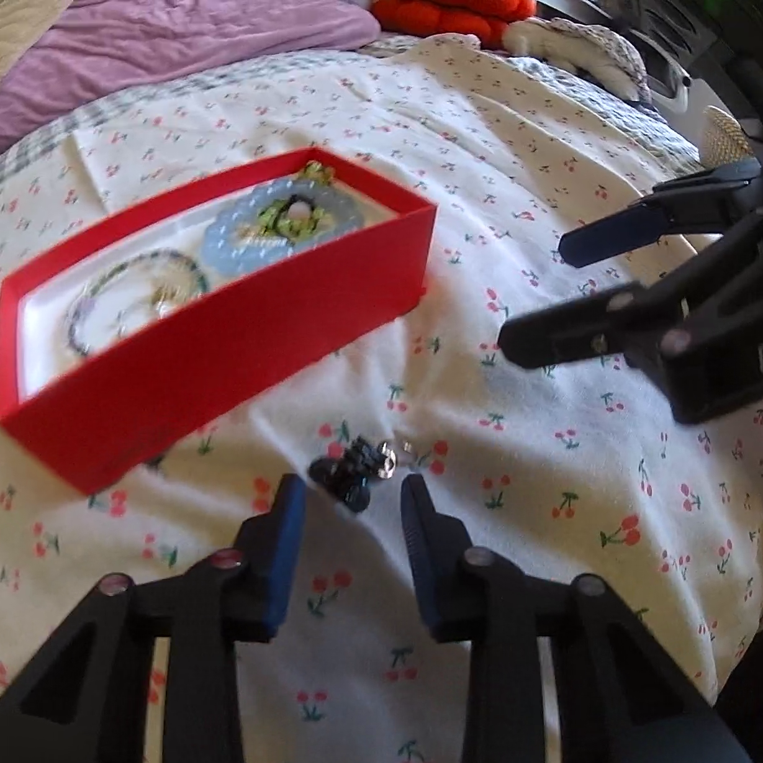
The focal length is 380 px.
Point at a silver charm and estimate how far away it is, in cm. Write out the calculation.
Position in the image: (351, 471)
Edges: (331, 495), (372, 443)
Size in pixels = √((372 − 331)² + (495 − 443)²) = 66 px
Actual size ≈ 2.4 cm
Distance = focal length × actual size ÷ size in pixels = 380 × 2.4 ÷ 66 = 13.8 cm
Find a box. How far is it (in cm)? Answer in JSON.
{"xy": [218, 347], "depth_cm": 12.1}
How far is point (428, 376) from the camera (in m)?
0.163
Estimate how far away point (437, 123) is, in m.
0.298
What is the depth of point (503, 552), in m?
0.124
